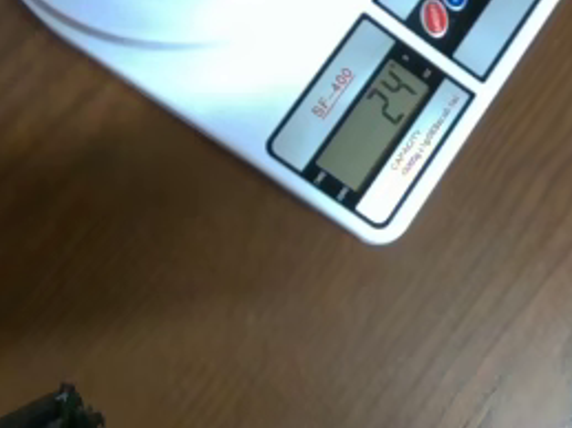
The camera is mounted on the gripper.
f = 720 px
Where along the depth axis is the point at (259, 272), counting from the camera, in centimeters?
About 29.1 centimeters.
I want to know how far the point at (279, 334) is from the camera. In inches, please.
About 11.3 inches.
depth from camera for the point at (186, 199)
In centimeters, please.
About 29.8 centimeters.
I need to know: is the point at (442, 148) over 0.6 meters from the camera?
No.
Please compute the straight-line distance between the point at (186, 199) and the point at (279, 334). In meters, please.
About 0.064 meters.
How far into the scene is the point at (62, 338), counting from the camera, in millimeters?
About 294 millimeters.
